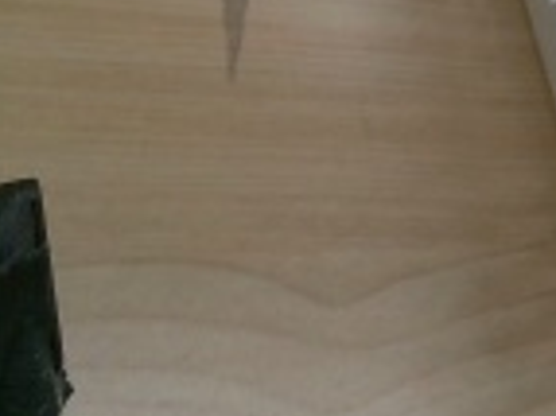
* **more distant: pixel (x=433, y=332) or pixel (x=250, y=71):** pixel (x=250, y=71)
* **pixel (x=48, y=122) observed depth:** 8.4 inches
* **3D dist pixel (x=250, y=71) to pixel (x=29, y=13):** 2.3 inches
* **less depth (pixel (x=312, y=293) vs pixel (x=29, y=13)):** pixel (x=312, y=293)
